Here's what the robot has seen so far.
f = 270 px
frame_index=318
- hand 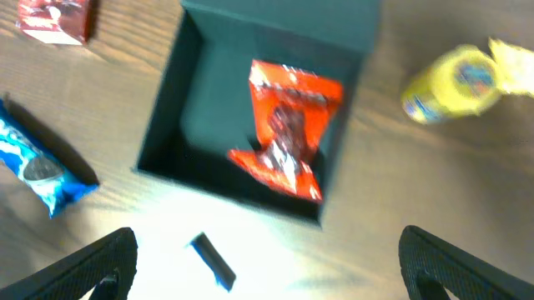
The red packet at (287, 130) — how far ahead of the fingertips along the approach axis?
0.202 m
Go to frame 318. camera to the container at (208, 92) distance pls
0.351 m
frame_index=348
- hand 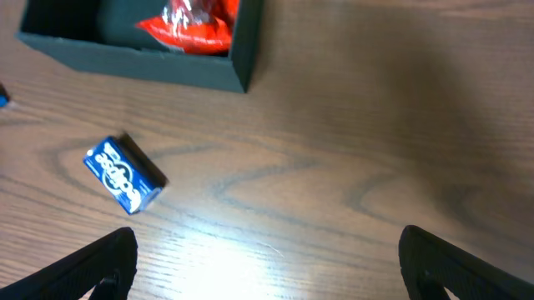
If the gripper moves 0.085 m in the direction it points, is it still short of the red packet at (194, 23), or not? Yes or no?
yes
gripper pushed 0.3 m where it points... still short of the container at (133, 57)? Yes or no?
no
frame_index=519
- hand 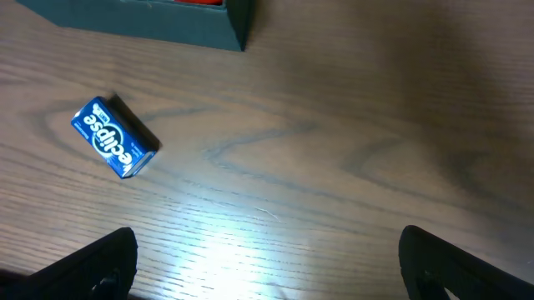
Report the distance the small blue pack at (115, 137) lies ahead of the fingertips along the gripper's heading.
0.161 m
